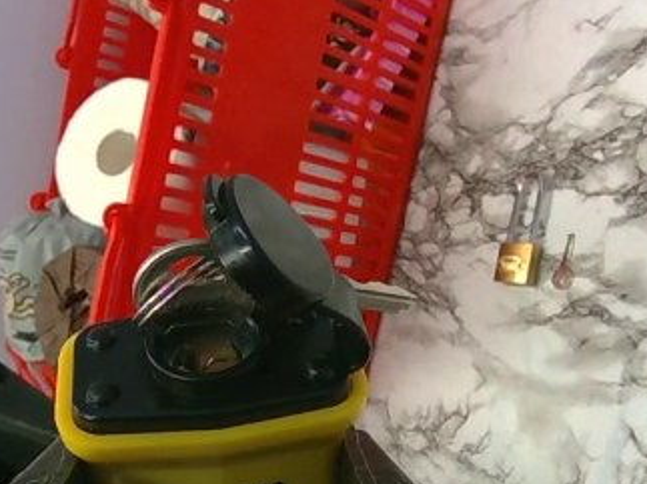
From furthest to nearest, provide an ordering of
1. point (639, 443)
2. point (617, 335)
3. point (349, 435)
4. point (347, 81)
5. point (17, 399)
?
point (347, 81)
point (617, 335)
point (639, 443)
point (17, 399)
point (349, 435)

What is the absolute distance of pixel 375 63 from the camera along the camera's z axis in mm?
614

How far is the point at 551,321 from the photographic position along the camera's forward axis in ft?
1.623

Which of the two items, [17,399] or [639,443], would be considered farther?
[639,443]

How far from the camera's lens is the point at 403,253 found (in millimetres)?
642

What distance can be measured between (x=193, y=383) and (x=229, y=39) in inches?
17.65

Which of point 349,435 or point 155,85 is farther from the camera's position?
point 155,85

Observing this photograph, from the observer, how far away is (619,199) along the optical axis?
1.554 feet

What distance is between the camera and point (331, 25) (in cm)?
58.5

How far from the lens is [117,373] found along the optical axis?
12.3cm

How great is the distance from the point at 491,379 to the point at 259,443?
430 mm

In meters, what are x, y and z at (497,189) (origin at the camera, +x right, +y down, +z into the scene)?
(0.120, -0.035, 0.565)

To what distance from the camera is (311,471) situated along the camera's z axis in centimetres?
12.8

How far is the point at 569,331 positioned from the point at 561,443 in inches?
2.64

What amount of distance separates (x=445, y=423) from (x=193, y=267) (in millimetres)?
470

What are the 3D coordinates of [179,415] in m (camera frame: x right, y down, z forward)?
(-0.022, 0.026, 0.116)

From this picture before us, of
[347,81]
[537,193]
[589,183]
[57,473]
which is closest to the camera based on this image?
[57,473]

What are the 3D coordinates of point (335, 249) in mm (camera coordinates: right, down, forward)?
(8, 6, 609)

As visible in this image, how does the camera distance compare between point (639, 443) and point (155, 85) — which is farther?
point (155, 85)

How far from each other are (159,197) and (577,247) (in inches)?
10.33

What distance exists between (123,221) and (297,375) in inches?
15.49

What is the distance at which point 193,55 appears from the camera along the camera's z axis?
1.710 ft

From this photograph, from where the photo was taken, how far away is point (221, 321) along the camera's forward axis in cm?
11.9
